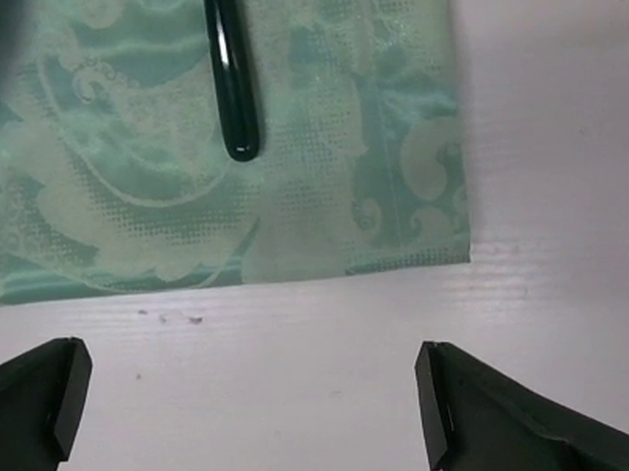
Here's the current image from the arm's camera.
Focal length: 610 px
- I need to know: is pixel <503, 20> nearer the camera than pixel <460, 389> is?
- no
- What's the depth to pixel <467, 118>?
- approx. 0.251 m
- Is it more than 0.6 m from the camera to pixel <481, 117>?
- no
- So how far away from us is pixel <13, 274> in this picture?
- approx. 0.274 m
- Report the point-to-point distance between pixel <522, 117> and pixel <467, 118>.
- approx. 0.021 m
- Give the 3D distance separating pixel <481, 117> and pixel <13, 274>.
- approx. 0.217 m
